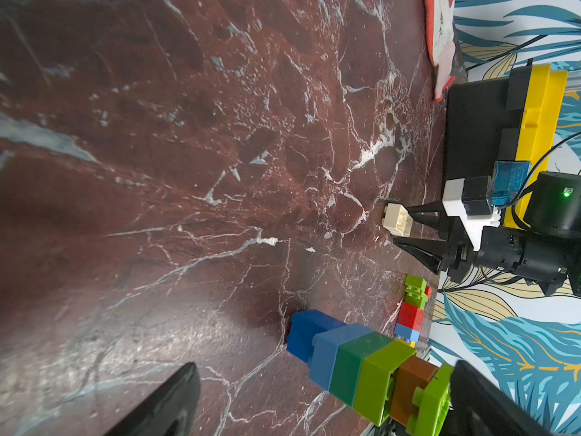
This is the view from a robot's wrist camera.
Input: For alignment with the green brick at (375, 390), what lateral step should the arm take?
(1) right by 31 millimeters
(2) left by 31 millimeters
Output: 1
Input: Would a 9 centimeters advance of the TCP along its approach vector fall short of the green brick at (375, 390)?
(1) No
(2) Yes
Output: 1
